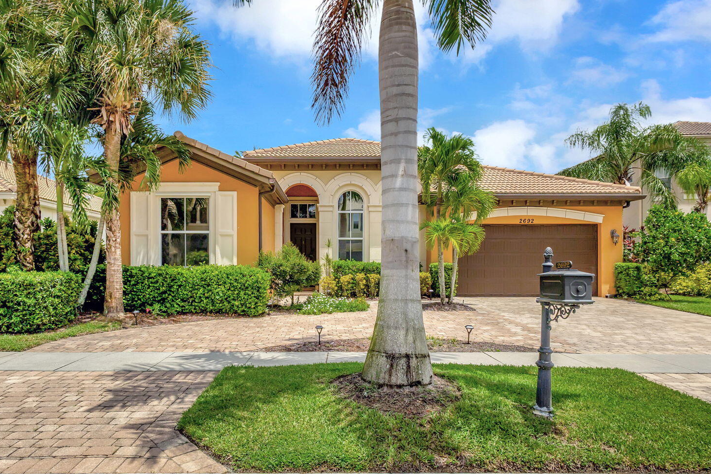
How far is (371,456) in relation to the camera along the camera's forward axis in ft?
11.1

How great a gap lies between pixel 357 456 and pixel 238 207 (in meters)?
10.2

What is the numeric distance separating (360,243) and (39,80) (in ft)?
35.8

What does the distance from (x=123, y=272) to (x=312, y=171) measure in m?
7.88

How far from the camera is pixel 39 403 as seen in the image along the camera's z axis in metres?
4.55

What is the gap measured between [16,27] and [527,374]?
39.3ft

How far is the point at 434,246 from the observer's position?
14.2m

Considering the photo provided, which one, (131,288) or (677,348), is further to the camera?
(131,288)

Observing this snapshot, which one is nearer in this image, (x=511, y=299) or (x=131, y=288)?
(x=131, y=288)

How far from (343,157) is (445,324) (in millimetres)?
8082

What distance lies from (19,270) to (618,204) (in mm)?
18671

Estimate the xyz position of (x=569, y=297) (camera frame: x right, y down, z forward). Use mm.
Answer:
(1938, 567, 4093)

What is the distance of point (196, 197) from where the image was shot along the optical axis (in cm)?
1254

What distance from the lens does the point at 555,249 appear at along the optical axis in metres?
16.6

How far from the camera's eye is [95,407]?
14.7 feet

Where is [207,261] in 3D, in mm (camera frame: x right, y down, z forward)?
(-4278, 731, 12350)

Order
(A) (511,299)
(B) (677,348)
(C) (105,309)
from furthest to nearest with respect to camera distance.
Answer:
(A) (511,299) > (C) (105,309) > (B) (677,348)

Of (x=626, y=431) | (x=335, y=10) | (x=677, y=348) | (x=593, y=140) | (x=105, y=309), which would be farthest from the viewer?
(x=593, y=140)

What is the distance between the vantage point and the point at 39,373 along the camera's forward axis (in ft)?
18.8

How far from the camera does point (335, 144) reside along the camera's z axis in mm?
17867

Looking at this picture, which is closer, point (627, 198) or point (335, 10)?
point (335, 10)

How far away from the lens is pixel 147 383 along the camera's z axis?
17.4 feet

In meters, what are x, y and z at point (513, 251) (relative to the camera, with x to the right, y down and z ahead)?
(5.76, 0.60, 16.49)
